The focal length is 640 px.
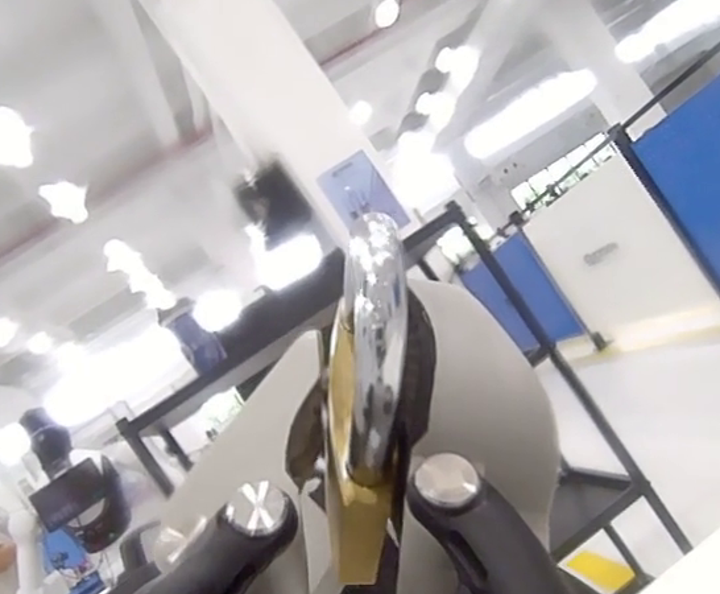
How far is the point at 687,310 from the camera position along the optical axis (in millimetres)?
3382

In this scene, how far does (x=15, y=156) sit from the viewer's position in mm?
4797

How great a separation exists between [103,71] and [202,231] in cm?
175.6

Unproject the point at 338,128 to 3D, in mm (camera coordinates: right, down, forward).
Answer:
(-118, -932, 3584)

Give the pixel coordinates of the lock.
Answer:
(355, 520)

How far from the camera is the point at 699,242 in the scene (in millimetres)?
3032

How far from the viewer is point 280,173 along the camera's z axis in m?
3.754

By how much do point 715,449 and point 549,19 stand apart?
5140mm

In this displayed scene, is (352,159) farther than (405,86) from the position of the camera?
No

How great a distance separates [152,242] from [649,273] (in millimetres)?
4411

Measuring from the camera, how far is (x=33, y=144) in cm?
482.1

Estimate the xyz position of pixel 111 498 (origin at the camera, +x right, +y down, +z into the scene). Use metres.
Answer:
(-0.907, 0.728, 2.278)

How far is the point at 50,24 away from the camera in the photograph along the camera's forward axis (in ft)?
13.300

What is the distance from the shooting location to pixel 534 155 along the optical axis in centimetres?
627.2

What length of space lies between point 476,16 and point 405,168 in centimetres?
155.1

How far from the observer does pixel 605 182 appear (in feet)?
10.996
